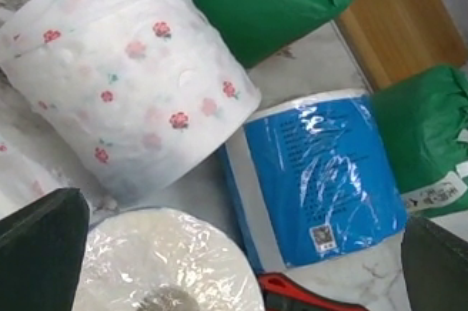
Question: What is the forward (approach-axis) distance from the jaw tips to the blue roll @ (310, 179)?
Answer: 5.1 in

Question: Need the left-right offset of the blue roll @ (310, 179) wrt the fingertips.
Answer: right: 1.4 in

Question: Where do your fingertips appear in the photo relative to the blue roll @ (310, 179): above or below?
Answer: below

